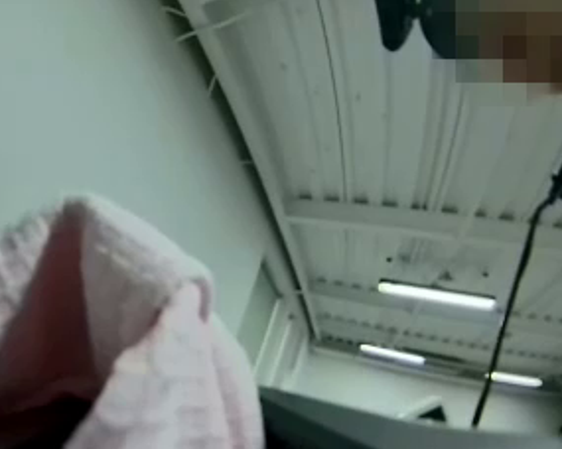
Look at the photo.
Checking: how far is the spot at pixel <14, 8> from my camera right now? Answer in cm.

about 58.7 centimetres

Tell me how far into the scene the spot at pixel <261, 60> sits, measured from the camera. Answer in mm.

about 1712 millimetres

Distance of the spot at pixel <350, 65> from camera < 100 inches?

yes

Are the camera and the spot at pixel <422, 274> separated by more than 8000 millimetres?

no

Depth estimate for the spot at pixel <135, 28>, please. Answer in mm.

about 1119 millimetres

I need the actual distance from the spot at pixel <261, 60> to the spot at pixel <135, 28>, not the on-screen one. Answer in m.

about 0.789 metres

